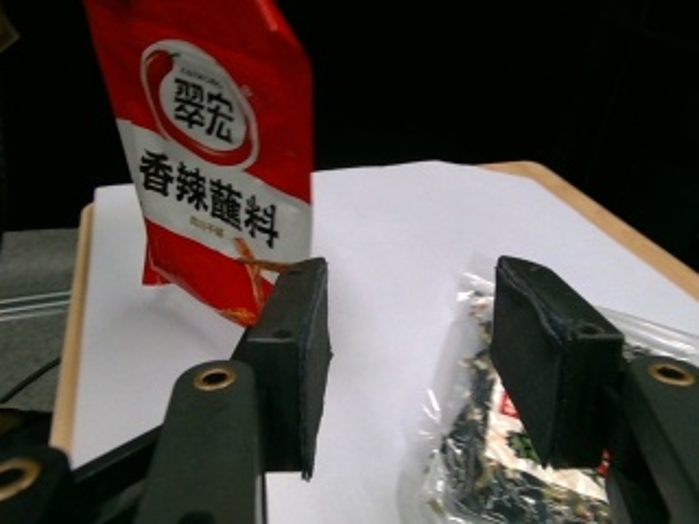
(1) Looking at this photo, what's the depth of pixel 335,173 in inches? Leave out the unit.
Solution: 22.4
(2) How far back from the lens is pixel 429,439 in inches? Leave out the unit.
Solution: 11.3
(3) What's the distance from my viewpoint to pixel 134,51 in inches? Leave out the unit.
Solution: 9.7
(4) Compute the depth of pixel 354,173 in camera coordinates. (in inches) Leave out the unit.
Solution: 22.6
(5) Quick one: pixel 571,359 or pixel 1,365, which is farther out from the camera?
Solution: pixel 1,365
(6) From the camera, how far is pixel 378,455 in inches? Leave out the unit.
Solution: 11.0
